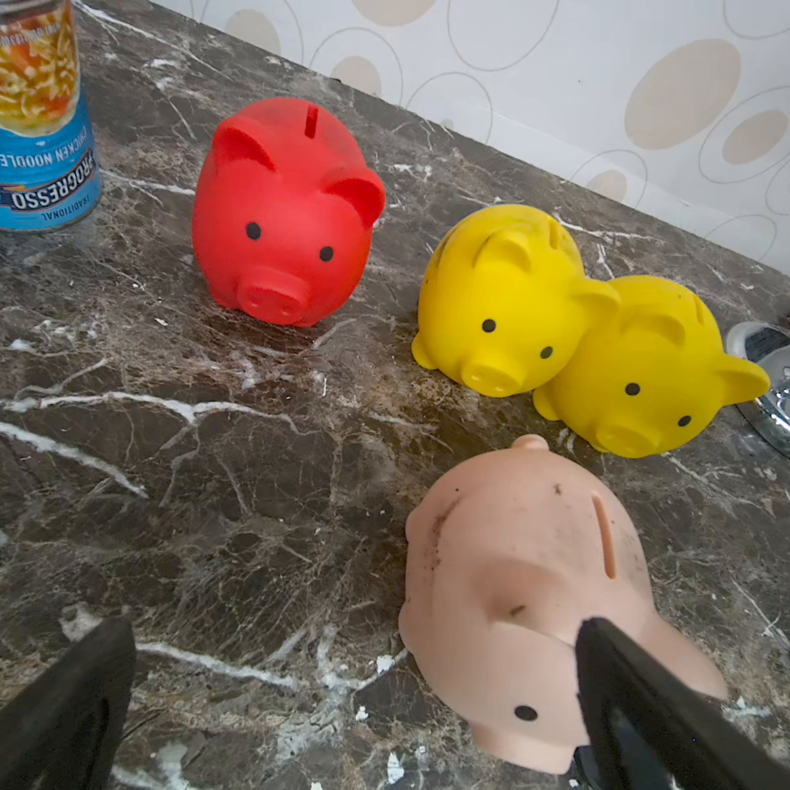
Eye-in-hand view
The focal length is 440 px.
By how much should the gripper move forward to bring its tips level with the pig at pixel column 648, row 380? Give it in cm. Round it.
Something like 17 centimeters.
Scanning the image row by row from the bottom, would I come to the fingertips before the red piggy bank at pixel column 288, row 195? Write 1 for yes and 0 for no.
1.
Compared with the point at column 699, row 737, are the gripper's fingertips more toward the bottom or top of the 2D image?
The gripper's fingertips are nearer the top of the 2D image than the point at column 699, row 737.
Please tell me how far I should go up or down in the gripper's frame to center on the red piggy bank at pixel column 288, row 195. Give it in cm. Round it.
The up/down move of the end effector in its own frame that lines it up with the red piggy bank at pixel column 288, row 195 is 7 centimeters up.
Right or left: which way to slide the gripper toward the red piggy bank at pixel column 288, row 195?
Left.
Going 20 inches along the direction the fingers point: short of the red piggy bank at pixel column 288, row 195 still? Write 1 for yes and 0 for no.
0
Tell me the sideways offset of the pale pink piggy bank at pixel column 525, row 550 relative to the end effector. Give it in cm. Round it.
For the pale pink piggy bank at pixel column 525, row 550: 6 centimeters right.
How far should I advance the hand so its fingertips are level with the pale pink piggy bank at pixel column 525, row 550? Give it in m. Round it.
Estimated 0.06 meters.
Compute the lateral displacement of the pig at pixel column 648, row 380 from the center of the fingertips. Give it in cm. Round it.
It's 17 centimeters right.
